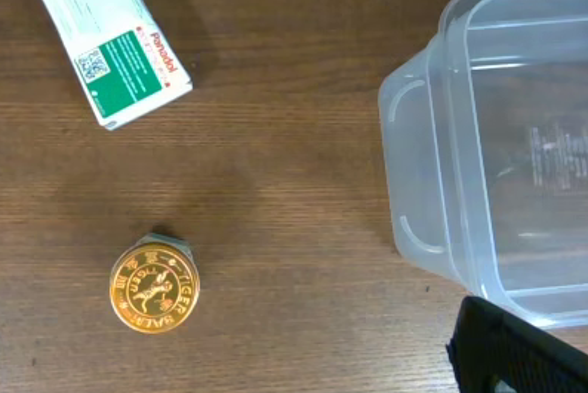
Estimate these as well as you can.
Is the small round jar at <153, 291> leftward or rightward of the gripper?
The answer is left.

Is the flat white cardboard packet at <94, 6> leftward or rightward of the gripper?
The answer is left.

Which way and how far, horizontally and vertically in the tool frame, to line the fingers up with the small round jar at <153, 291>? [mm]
The sideways and vertical offset from the gripper's axis to the small round jar at <153, 291> is 31 millimetres to the left and 72 millimetres down.

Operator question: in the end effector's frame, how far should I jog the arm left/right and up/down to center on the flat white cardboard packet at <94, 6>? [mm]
Move the gripper 66 millimetres to the left and 33 millimetres up.

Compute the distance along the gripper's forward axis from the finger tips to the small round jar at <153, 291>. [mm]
91 millimetres from the fingertips.

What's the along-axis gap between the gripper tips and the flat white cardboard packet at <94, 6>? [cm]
Still 17.9 centimetres.

